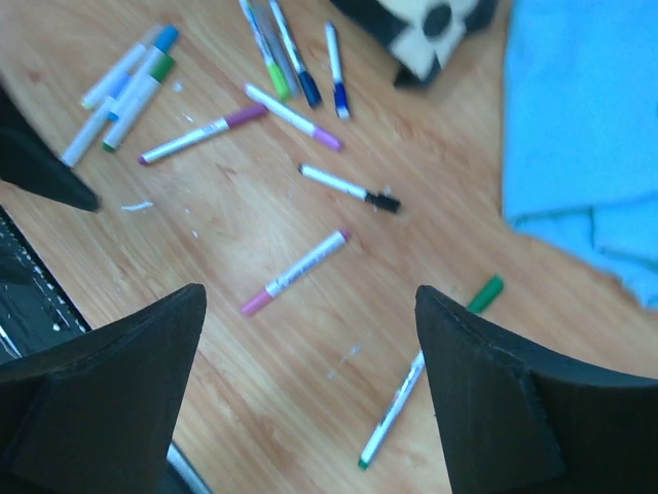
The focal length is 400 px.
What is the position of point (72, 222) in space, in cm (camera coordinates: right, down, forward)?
(-26.4, -2.2, 41.3)

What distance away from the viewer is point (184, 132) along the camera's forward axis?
16.51 inches

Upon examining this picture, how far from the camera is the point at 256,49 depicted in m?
0.429

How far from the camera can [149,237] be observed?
402 millimetres

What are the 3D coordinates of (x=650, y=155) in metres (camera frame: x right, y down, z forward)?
(0.275, -0.075, 0.335)

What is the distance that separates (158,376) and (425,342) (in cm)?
8.6

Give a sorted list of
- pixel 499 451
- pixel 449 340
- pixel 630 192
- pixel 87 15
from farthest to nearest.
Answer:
pixel 87 15 → pixel 630 192 → pixel 449 340 → pixel 499 451

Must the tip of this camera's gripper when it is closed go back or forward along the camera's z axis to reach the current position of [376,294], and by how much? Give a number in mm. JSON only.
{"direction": "forward", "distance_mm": 220}

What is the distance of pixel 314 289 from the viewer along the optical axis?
14.80 inches

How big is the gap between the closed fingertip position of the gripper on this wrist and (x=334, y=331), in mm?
227

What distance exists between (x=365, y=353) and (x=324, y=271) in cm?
8.4

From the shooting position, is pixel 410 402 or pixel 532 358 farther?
pixel 410 402

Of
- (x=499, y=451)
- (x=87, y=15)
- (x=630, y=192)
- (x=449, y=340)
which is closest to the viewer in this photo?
(x=499, y=451)

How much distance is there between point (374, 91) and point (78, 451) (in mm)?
397

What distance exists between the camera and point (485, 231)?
1.214 ft

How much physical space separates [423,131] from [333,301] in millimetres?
188

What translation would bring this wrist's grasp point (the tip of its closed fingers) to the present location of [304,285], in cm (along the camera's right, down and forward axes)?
(-1.3, 1.9, 22.8)

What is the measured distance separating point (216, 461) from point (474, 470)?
32.6 cm

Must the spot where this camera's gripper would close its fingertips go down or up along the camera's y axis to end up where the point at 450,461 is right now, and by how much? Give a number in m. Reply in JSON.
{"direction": "down", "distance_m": 0.041}

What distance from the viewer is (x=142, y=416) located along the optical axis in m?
0.101

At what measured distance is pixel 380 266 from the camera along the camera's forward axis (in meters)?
0.374

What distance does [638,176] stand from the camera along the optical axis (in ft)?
1.092

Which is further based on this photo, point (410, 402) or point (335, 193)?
point (335, 193)

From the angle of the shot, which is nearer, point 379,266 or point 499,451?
point 499,451

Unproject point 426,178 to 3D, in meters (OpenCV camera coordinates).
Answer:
(0.096, -0.063, 0.385)

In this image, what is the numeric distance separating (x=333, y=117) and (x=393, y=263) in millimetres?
160

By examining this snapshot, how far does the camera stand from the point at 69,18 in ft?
1.516
